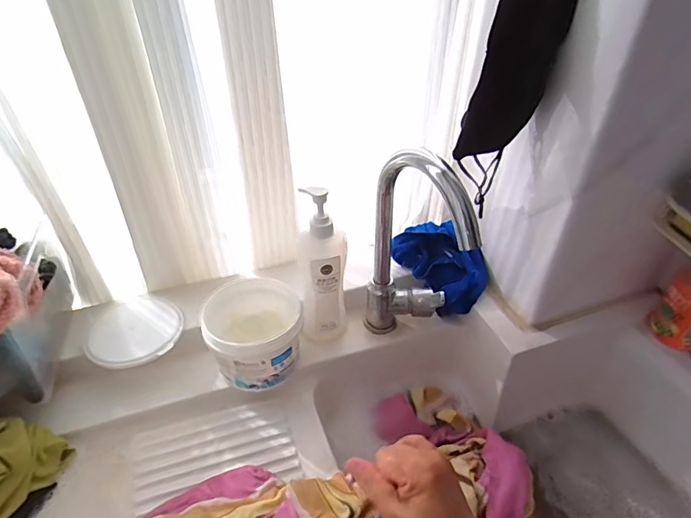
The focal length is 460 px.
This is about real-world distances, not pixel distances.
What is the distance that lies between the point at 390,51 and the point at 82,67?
387 mm

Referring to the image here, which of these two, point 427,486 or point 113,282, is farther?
point 113,282

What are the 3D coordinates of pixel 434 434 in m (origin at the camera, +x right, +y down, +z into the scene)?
(0.133, 0.264, 0.696)

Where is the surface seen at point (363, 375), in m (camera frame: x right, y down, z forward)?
(0.029, 0.181, 0.719)

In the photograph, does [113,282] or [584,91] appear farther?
[113,282]

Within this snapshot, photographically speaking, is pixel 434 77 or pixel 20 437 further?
pixel 434 77

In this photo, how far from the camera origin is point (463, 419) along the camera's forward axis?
711 millimetres

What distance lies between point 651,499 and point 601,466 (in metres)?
0.066

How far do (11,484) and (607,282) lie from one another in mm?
807

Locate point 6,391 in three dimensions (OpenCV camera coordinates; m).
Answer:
(-0.389, 0.152, 0.532)

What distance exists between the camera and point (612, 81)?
455 mm

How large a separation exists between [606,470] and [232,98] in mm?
720

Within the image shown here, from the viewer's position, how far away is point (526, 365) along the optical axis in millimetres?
804

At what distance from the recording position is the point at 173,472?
543mm

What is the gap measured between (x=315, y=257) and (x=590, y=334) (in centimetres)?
44.4

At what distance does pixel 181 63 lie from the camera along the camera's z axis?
1.686 feet

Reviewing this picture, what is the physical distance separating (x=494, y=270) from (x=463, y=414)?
230 mm

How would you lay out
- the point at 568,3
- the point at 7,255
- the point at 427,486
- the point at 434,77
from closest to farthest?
the point at 427,486 < the point at 568,3 < the point at 7,255 < the point at 434,77

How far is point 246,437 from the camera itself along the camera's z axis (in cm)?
58.2

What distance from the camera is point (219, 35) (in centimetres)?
52.7

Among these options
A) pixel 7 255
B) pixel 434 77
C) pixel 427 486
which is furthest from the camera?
pixel 434 77

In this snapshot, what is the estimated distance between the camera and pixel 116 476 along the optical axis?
0.540 m

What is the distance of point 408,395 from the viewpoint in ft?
2.369
